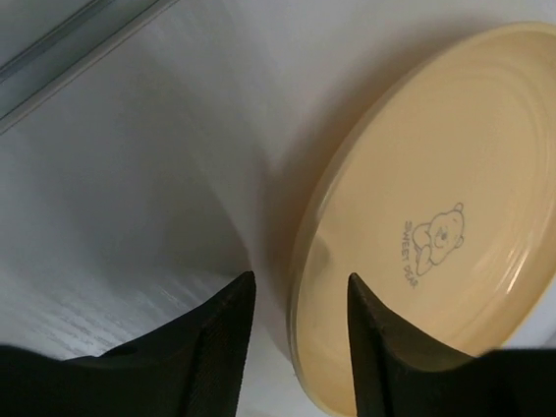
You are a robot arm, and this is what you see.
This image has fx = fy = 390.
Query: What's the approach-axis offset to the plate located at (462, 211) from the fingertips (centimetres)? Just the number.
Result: 5.7
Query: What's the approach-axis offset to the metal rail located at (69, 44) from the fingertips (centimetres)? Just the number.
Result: 1.6
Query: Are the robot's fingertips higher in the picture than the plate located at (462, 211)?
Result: No
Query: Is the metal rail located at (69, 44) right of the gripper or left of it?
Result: left
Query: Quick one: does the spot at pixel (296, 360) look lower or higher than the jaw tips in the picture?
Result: Lower
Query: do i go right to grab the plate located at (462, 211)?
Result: Yes
